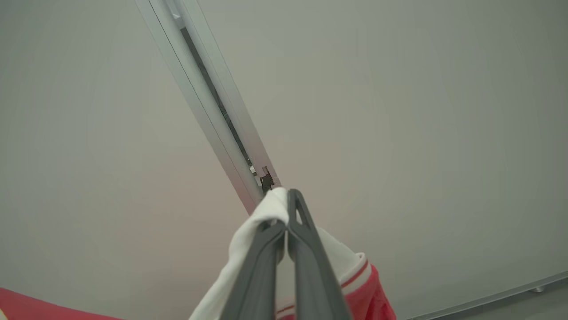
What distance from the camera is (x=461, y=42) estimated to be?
0.892ft

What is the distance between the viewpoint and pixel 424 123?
0.307 metres

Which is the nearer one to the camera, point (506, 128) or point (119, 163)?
point (506, 128)

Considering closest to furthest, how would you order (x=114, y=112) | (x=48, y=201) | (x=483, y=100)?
(x=483, y=100) → (x=114, y=112) → (x=48, y=201)

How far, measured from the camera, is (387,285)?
1.330 feet

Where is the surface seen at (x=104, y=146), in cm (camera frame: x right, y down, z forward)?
(-29.5, -4.9, 35.5)

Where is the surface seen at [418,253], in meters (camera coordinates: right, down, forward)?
(0.234, 0.133, 0.376)

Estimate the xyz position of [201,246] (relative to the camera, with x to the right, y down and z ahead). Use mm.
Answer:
(-150, 126, 398)

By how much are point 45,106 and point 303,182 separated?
43.8 cm

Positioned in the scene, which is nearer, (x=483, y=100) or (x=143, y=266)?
(x=483, y=100)

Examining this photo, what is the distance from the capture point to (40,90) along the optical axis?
33.3cm

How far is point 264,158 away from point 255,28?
180 millimetres

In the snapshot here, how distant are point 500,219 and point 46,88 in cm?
76.0

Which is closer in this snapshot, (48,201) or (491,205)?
(491,205)

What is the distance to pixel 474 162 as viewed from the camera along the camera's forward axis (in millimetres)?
317

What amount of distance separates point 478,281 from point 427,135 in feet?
0.976

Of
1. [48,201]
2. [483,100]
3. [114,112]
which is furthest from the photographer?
[48,201]

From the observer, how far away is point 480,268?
14.68 inches

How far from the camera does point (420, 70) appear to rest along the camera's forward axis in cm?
28.7

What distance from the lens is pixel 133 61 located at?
0.312 meters

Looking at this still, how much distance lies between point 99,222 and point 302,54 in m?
0.459

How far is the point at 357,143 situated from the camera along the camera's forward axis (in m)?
0.326

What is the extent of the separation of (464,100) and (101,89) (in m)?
0.528
